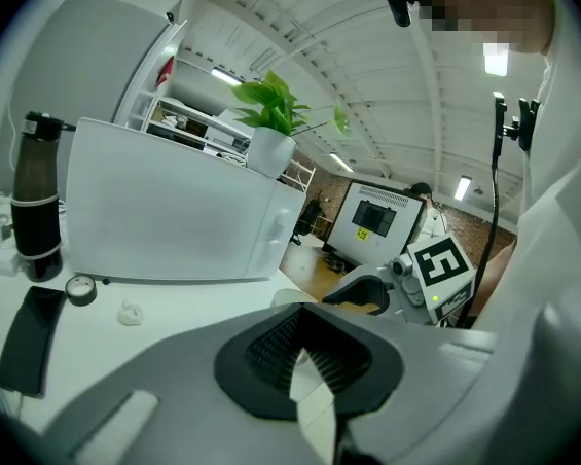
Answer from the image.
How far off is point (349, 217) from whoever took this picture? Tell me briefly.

Estimated at 83.1 cm.

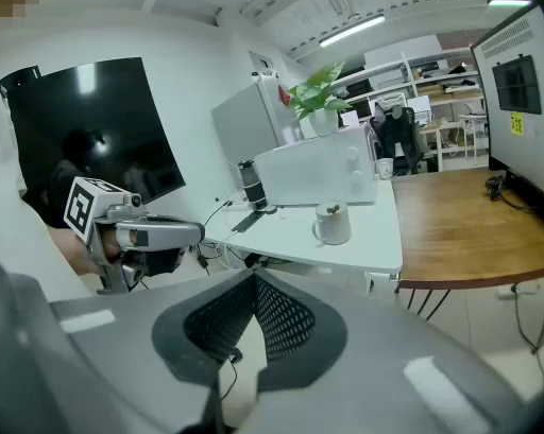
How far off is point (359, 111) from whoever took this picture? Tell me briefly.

Estimated at 318.1 cm.

